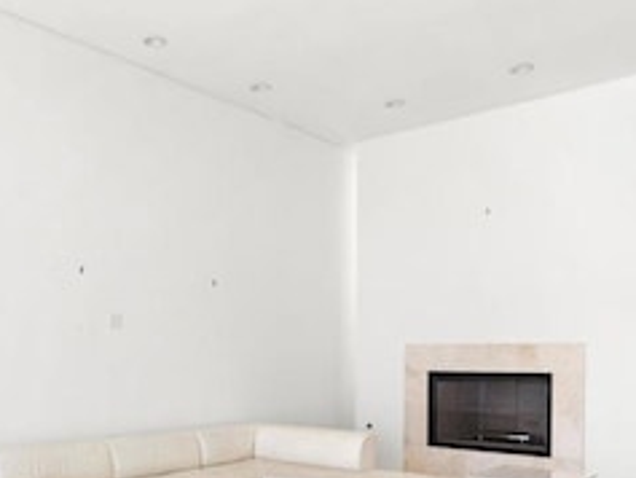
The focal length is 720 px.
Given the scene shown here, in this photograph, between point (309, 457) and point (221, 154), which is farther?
point (221, 154)

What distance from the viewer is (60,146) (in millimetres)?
5188

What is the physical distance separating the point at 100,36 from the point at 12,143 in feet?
3.45

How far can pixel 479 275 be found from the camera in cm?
683

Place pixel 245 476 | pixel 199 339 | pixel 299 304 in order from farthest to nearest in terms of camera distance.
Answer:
1. pixel 299 304
2. pixel 199 339
3. pixel 245 476

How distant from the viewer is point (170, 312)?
582cm

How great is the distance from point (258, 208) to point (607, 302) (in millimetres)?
3149

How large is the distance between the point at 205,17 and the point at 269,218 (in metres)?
2.26

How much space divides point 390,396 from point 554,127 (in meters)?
2.89

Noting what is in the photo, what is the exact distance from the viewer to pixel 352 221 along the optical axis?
7992 mm

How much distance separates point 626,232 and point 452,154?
6.02ft

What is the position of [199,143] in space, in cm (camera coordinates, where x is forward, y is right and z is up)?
(636, -103, 76)

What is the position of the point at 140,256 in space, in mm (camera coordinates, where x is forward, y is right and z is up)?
(5651, -1402, -166)

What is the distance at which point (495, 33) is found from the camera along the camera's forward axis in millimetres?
5471

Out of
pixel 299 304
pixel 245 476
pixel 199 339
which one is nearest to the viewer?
pixel 245 476

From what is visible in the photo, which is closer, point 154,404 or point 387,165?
point 154,404

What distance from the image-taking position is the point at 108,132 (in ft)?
18.3

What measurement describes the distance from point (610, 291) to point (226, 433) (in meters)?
3.35

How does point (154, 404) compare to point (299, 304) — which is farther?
point (299, 304)

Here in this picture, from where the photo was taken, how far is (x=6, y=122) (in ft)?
16.0

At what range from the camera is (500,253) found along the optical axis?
22.1 feet

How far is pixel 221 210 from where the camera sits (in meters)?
6.47

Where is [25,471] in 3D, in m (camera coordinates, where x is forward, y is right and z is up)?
(4.21, -1.83, -1.45)
